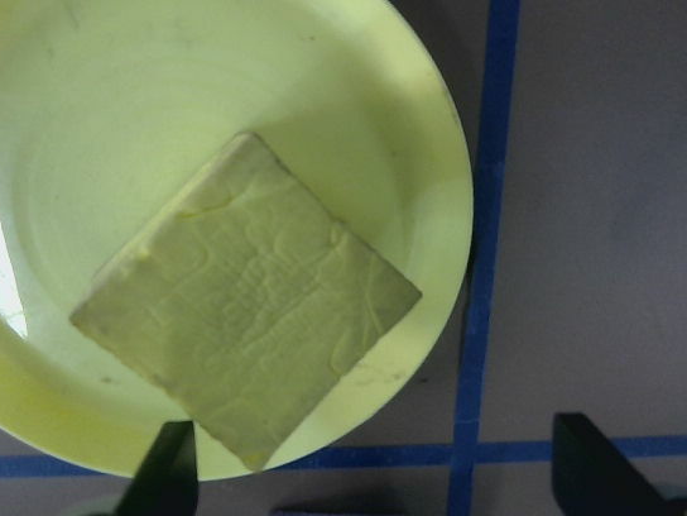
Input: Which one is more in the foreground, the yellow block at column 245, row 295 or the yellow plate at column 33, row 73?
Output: The yellow block
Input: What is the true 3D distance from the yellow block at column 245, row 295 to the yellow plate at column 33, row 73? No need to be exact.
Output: 10 cm
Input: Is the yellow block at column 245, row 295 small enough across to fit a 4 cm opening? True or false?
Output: False
